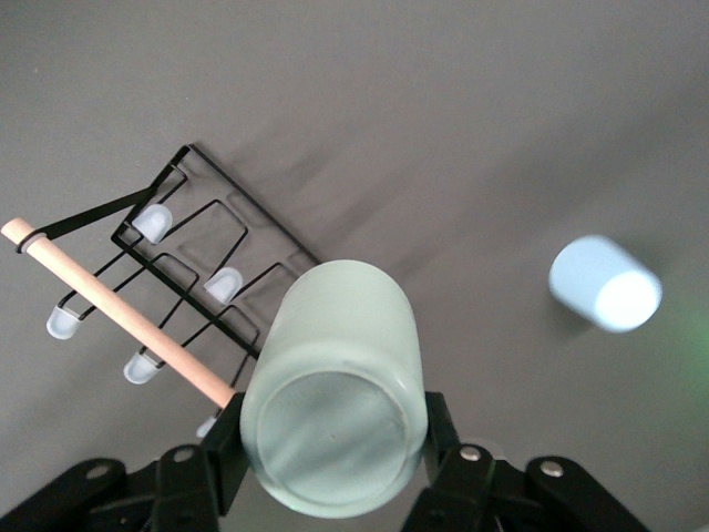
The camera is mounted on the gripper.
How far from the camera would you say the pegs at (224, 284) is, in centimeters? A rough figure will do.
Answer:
~29 centimeters
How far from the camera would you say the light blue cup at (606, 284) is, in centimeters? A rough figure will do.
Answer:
~38 centimeters
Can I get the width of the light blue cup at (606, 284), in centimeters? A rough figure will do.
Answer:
~7 centimeters
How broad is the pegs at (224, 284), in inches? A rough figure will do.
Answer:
~1 inch
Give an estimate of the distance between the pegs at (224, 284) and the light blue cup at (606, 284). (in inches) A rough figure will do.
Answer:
~13 inches
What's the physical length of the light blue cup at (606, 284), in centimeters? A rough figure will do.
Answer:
~10 centimeters
